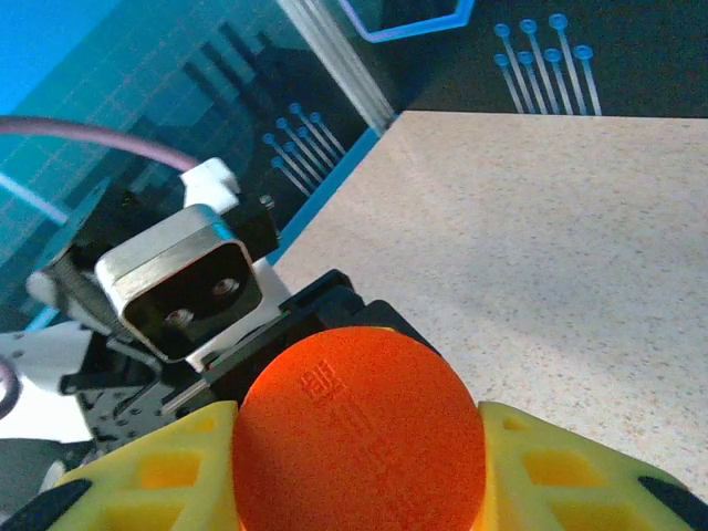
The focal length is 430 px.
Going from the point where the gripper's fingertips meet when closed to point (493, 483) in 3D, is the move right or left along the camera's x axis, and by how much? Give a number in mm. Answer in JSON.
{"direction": "right", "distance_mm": 19}

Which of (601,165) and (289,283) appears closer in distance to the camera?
(601,165)

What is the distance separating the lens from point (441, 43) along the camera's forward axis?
60.0 cm

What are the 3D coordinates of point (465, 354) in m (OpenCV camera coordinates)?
(0.110, 0.085, 0.436)

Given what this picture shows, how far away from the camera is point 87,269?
199mm

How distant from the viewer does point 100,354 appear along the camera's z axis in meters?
0.254

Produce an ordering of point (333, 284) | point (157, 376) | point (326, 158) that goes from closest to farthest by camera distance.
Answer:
point (333, 284)
point (157, 376)
point (326, 158)

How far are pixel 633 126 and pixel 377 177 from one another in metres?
0.366

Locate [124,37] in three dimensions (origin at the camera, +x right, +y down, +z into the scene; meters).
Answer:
(-0.326, -0.328, 0.604)

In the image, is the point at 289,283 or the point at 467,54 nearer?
the point at 467,54

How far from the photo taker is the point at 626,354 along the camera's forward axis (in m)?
0.349

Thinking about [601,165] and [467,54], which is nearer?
[601,165]

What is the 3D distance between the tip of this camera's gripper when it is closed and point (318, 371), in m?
0.021

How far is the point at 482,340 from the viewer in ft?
1.423

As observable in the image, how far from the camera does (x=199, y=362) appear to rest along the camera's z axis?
0.181m

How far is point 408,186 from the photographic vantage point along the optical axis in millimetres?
658

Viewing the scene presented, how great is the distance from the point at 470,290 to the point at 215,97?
1.672 ft

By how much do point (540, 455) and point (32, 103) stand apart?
28.58 inches

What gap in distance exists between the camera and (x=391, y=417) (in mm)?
77

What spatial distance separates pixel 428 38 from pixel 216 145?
1.218 feet

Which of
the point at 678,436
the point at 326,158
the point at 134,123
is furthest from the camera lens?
the point at 326,158

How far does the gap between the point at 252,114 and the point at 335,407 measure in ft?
2.414

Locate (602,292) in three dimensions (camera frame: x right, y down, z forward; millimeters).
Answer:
(224, 21, 391)

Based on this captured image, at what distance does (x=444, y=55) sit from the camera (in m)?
0.617

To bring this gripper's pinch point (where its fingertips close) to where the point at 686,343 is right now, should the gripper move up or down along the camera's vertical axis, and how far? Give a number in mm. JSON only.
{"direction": "down", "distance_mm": 22}

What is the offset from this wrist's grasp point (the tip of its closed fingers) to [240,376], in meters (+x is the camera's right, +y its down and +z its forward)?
(-0.047, 0.008, 0.080)

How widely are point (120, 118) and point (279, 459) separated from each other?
70.0 centimetres
